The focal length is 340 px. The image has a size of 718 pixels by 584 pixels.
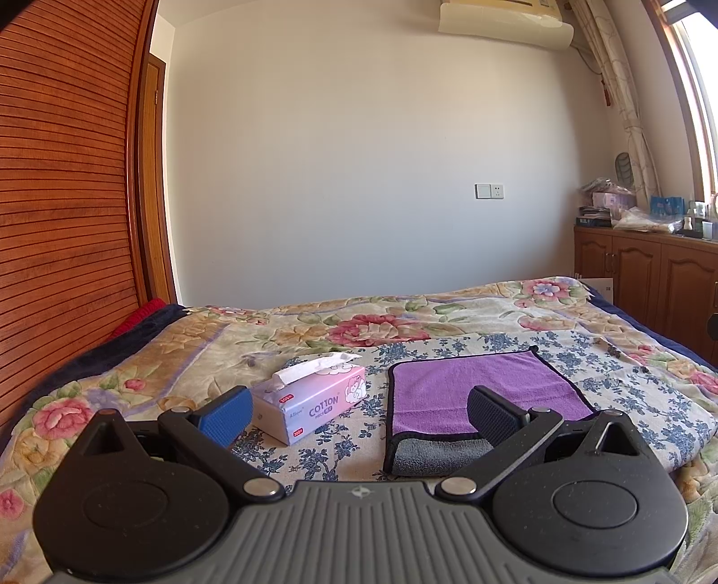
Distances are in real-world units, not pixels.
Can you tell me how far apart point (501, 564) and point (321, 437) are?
1.273 feet

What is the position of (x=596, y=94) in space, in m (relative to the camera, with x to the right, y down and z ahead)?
(1.573, -1.460, 1.466)

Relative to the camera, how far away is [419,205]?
174.3 centimetres

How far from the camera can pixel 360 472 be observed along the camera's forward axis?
32.7cm

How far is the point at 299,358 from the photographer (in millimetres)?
683

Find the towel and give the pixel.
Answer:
(456, 388)

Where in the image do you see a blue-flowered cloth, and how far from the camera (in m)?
(637,386), 0.391 m

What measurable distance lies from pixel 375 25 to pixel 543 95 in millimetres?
1107

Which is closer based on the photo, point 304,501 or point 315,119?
point 304,501

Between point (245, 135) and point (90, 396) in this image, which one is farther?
point (245, 135)

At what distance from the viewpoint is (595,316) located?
778 millimetres

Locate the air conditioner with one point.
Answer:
(502, 22)

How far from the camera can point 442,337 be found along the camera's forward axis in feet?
2.645

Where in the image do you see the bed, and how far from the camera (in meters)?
(224, 341), 0.805 meters

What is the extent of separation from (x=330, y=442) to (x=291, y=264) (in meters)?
1.555

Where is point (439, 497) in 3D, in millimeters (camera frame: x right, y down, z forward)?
(15, 37, 58)

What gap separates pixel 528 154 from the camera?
64.37 inches

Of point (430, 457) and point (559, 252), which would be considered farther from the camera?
point (559, 252)

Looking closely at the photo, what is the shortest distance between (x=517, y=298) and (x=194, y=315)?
3.367ft

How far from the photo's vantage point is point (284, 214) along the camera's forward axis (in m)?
1.765

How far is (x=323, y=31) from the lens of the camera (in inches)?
57.42

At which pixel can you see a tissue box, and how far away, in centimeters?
(313, 404), 40.3 centimeters
